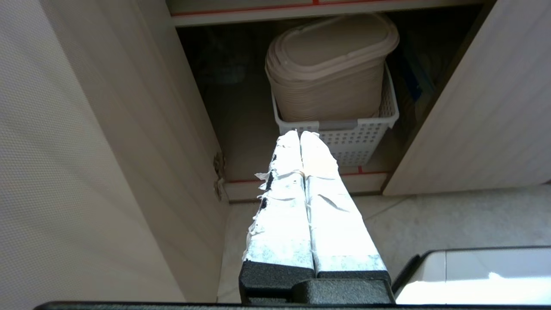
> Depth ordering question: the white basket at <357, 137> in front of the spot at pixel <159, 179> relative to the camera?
no
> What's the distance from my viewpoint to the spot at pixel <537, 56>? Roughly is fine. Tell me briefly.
Depth: 14 inches.
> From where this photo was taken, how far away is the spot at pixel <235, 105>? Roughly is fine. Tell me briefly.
Depth: 35 inches.
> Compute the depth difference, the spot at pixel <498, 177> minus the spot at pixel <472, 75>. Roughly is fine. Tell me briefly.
The spot at pixel <498, 177> sits 10 inches further back.
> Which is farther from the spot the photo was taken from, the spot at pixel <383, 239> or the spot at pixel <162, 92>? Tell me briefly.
Looks like the spot at pixel <383, 239>.
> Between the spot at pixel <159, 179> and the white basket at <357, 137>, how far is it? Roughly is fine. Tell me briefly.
Somewhere around 17 inches.
